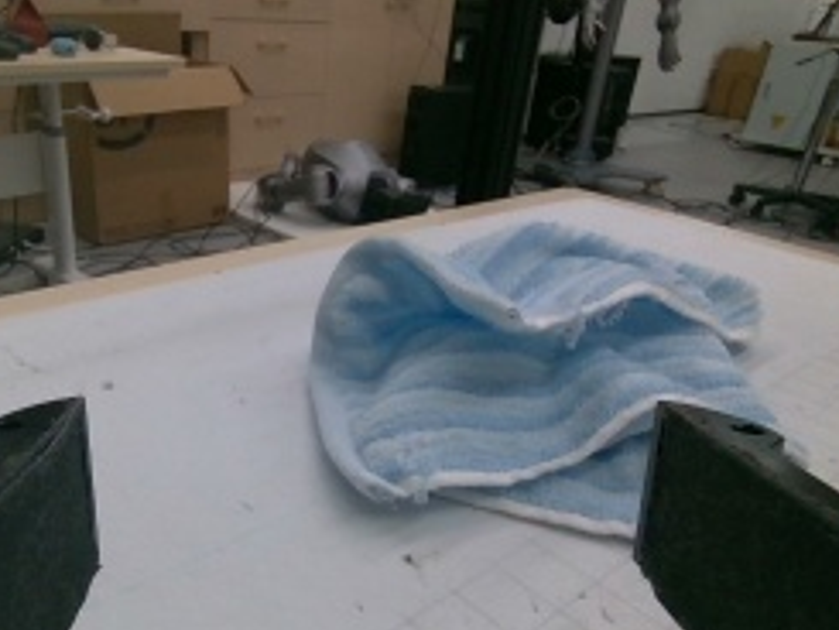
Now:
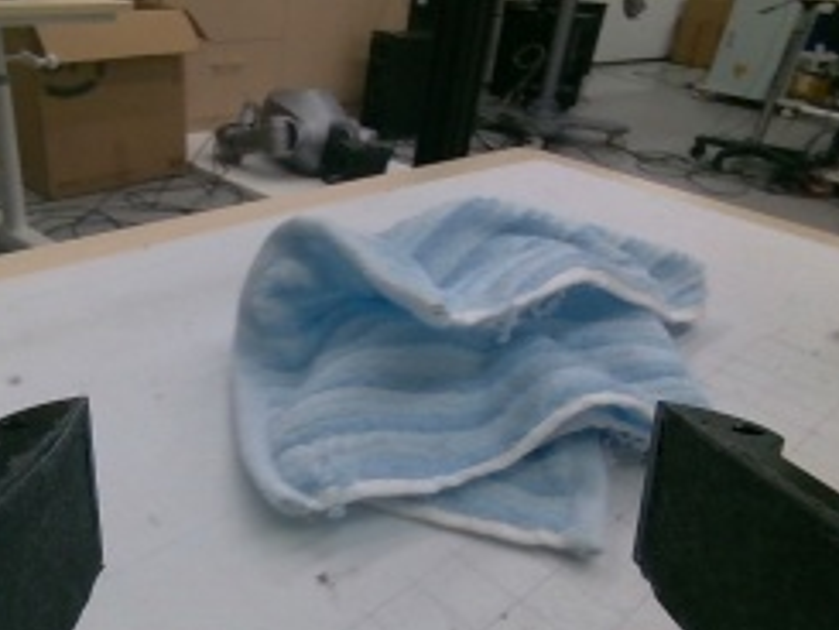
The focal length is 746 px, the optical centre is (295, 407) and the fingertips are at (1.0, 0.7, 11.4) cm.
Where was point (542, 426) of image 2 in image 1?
[610, 426]
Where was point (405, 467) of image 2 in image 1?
[483, 460]
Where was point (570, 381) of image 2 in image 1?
[636, 384]
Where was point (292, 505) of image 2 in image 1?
[379, 491]
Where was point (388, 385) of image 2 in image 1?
[462, 387]
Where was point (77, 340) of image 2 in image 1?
[162, 351]
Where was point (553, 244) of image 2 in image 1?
[611, 264]
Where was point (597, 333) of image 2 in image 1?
[657, 347]
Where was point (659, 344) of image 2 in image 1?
[718, 357]
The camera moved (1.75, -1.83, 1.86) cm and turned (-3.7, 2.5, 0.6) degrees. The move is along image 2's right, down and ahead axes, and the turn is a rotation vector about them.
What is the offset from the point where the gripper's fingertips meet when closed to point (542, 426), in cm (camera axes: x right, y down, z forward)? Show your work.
Match in image 1: (610, 426)
Lens distortion: small
Corrected for the turn = (610, 426) rotated by (3.7, -2.5, -0.6) degrees = (572, 375)
Parallax in y = 375 - 426 = -51 px
Pixels from centre = 375 - 407 = -32 px
Depth = (focal length · move down - pixels from centre · move ahead) / parallax = (746 · (-1.83) - (-32) · 1.86) / (-51) = (-1365.18 - (-59.52)) / (-51) = -1305.66 / (-51) = 25.6 cm
Right of the camera = (x - centre x) · depth / focal length = (542 - 295) · 25.6 / 746 = 8.5 cm
Down from the camera = (y - centre y) · depth / focal length = (426 - 407) · 25.6 / 746 = 0.7 cm
From the fingertips = (right, down, depth) - fingertips = (8.5, 0.7, 25.6) - (1.0, 0.7, 11.4) = (7.5, 0.0, 14.2) cm
If I closed now, would that point be between the fingertips? no
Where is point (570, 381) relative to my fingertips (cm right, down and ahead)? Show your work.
Match in image 1: (636, 384)
Lens distortion: small
Corrected for the turn = (636, 384) rotated by (3.7, -2.5, -0.6) degrees = (598, 333)
Parallax in y = 333 - 381 = -48 px
Pixels from centre = 333 - 407 = -74 px
Depth = (focal length · move down - pixels from centre · move ahead) / parallax = (746 · (-1.83) - (-74) · 1.86) / (-48) = (-1365.18 - (-137.64)) / (-48) = -1227.54 / (-48) = 25.6 cm
Right of the camera = (x - centre x) · depth / focal length = (570 - 295) · 25.6 / 746 = 9.4 cm
Down from the camera = (y - centre y) · depth / focal length = (381 - 407) · 25.6 / 746 = -0.9 cm
From the fingertips = (right, down, depth) - fingertips = (9.4, -0.9, 25.6) - (1.0, 0.7, 11.4) = (8.4, -1.6, 14.2) cm
If I closed now, would that point be between the fingertips? no
